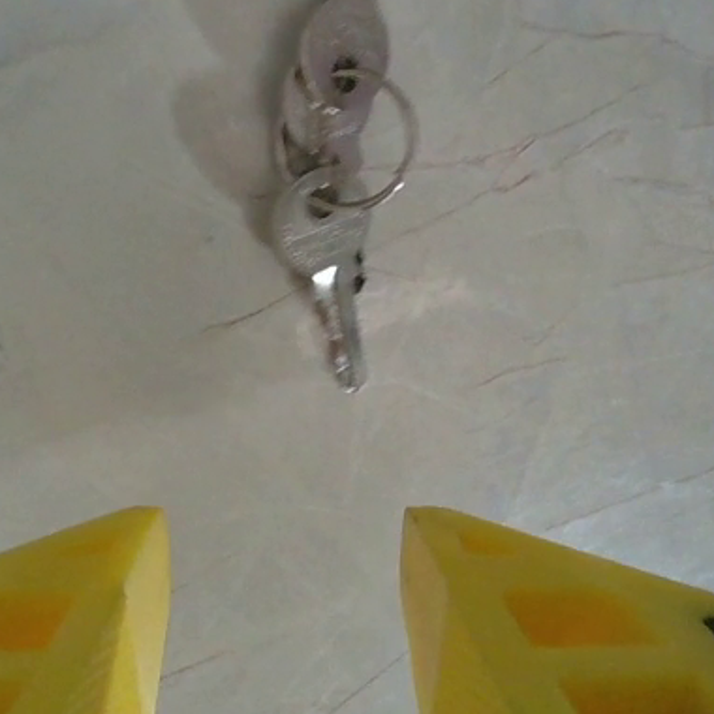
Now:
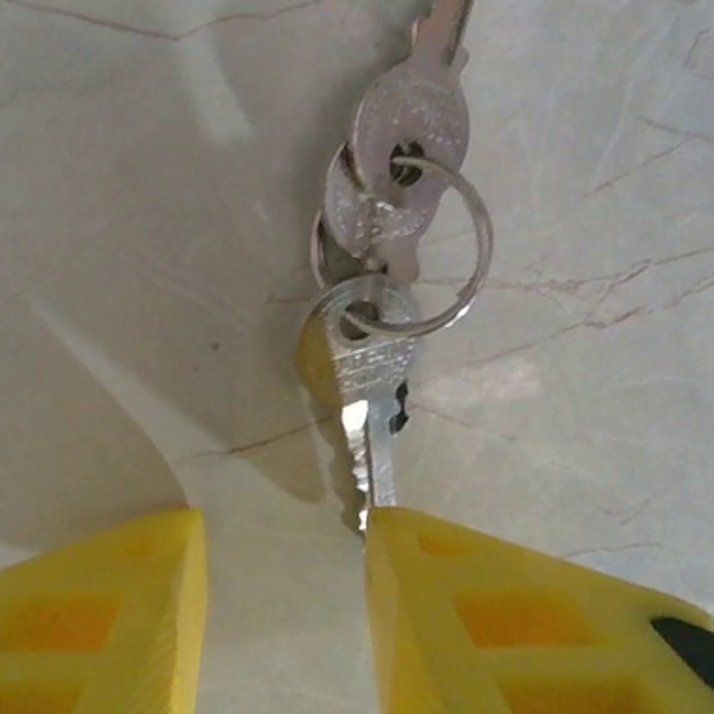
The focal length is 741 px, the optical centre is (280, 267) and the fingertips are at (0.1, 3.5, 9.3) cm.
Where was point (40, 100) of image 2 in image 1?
[48, 54]
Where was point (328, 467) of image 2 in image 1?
[308, 326]
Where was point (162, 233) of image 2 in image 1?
[157, 152]
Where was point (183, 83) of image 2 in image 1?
[161, 29]
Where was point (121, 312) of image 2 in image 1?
[132, 221]
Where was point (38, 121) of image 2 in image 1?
[48, 72]
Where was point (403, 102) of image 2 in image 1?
[337, 26]
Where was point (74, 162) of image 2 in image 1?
[81, 103]
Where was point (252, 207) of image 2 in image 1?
[227, 123]
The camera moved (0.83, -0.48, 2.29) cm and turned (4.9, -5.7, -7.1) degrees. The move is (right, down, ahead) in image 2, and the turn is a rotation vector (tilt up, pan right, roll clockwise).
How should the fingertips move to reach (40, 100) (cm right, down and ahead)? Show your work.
Match in image 1: (48, 54)
Lens distortion: small
Without the rotation = (48, 54) rotated by (-4.9, 5.7, 7.1) degrees = (153, 104)
Parallax in x = 153 − 40 = 113 px
Pixels from centre = 153 − 280 = -127 px
Depth = (focal length × move right − pixels from centre × move ahead) ÷ parallax = (741 × 0.83 − (-127) × 2.29) ÷ 113 = (615.03 − (-290.83)) ÷ 113 = 905.86 ÷ 113 = 8.0 cm
Right of the camera = (x − centre x) × depth ÷ focal length = (40 − 280) × 8.0 ÷ 741 = -2.6 cm
Down from the camera = (y − centre y) × depth ÷ focal length = (100 − 267) × 8.0 ÷ 741 = -1.8 cm
Offset = (right, down, depth) − fingertips = (-2.6, -1.8, 8.0) − (0.1, 3.5, 9.3) = (-2.7, -5.3, -1.3) cm
Between the fingers? no
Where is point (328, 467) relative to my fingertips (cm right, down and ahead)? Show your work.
Match in image 1: (308, 326)
Lens distortion: small
Without the rotation = (308, 326) rotated by (-4.9, 5.7, 7.1) degrees = (371, 399)
Parallax in y = 399 − 467 = -68 px
Pixels from centre = 399 − 267 = 132 px
Depth = (focal length × move down − pixels from centre × move ahead) ÷ parallax = (741 × (-0.48) − 132 × 2.29) ÷ (-68) = (-355.68 − 302.28) ÷ (-68) = -657.96 ÷ (-68) = 9.7 cm
Right of the camera = (x − centre x) × depth ÷ focal length = (328 − 280) × 9.7 ÷ 741 = 0.6 cm
Down from the camera = (y − centre y) × depth ÷ focal length = (467 − 267) × 9.7 ÷ 741 = 2.6 cm
Offset = (right, down, depth) − fingertips = (0.6, 2.6, 9.7) − (0.1, 3.5, 9.3) = (0.5, -0.9, 0.4) cm
Between the fingers? maybe
